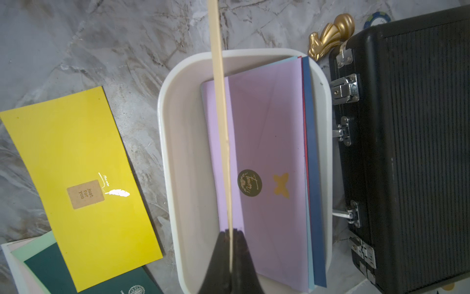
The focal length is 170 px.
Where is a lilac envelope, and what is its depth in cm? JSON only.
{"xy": [265, 91], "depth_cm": 15.5}
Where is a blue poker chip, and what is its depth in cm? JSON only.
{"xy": [379, 18], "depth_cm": 21.6}
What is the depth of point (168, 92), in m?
0.143
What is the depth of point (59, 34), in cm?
18.6
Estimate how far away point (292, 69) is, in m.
0.144
